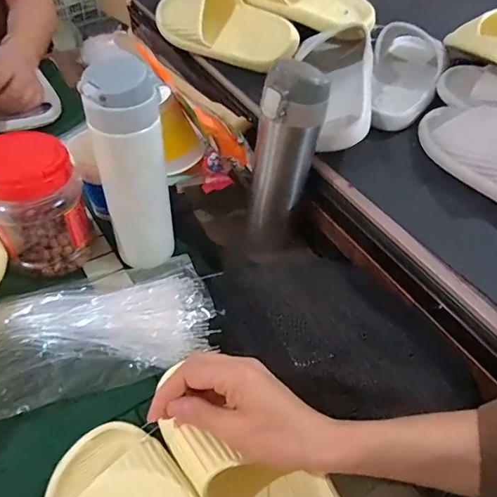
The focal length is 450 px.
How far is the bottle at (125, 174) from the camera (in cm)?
43.5
